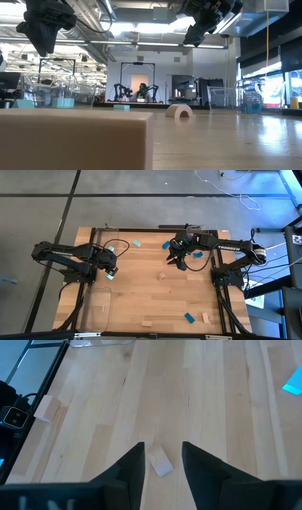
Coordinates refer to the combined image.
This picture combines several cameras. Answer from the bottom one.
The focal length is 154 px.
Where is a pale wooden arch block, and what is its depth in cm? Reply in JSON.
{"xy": [159, 460], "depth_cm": 27.7}
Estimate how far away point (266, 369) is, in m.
0.33
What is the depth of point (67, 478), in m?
0.33
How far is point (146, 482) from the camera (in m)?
0.29
